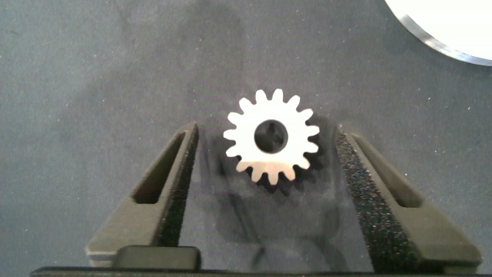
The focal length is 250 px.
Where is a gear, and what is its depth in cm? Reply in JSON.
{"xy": [270, 111], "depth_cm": 11.3}
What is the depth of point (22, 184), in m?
0.142
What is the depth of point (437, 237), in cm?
6.8
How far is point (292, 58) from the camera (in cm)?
13.6
